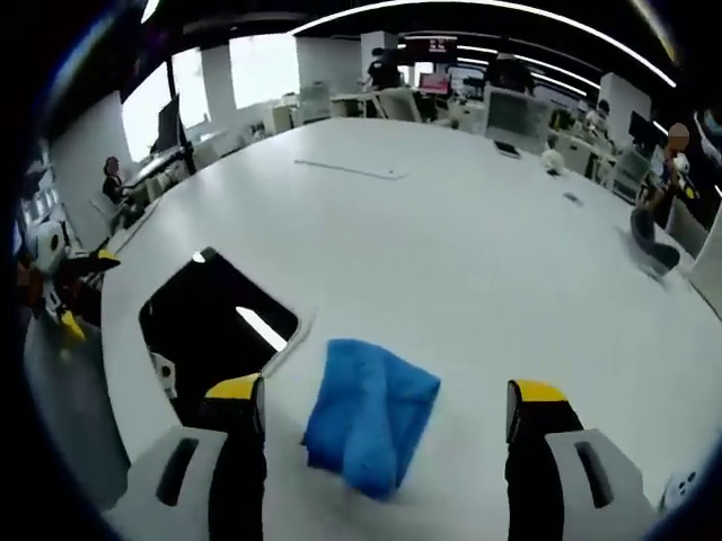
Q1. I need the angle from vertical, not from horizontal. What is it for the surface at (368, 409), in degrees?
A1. 68 degrees

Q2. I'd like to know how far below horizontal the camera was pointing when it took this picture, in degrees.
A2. 45 degrees

